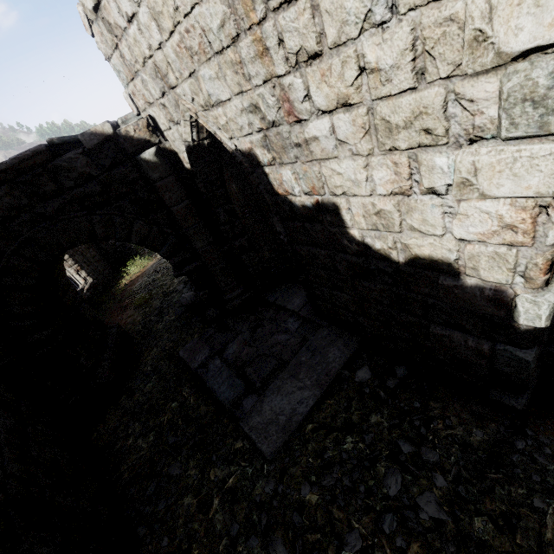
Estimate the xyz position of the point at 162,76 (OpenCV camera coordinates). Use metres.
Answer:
(-1.63, -2.85, 3.95)

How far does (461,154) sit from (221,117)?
9.49 ft

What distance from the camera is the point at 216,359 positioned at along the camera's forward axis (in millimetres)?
5789

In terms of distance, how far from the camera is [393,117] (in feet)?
7.09

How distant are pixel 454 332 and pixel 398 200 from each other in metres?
1.71

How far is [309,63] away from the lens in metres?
2.35

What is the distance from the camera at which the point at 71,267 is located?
13.0 m

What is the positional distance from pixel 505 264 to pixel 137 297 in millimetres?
11444

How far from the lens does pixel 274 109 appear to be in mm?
2922

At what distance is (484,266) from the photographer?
2424 mm

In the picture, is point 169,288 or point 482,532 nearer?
point 482,532

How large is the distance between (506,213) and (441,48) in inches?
47.4

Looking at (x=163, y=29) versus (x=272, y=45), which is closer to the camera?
(x=272, y=45)

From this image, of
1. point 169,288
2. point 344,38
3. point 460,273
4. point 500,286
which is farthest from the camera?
point 169,288

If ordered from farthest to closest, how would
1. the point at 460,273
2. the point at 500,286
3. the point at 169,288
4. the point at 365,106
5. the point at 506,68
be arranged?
the point at 169,288 > the point at 460,273 > the point at 500,286 > the point at 365,106 > the point at 506,68

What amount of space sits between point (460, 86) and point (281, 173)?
6.76ft

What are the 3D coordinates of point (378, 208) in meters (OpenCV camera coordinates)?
(1.03, -0.70, 2.81)

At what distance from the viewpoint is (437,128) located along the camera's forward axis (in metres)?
2.00

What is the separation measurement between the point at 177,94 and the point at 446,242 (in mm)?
4017

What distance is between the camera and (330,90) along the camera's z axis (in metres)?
2.37

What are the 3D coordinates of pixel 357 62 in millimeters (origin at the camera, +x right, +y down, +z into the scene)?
(605, -1618, 2092)

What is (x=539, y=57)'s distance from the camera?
57.8 inches

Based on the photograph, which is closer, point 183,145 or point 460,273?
point 460,273
